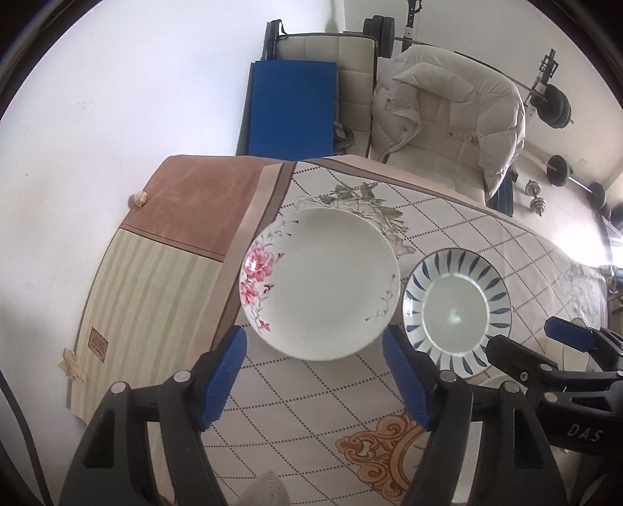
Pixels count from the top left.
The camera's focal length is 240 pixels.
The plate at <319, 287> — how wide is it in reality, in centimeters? Maybe 21.1 centimeters.
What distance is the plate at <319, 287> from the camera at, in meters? 0.326 meters from the camera.
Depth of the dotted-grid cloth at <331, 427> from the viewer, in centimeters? Roughly 25.4 centimeters.
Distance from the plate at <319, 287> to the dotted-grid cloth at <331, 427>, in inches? Just about 7.6 inches.
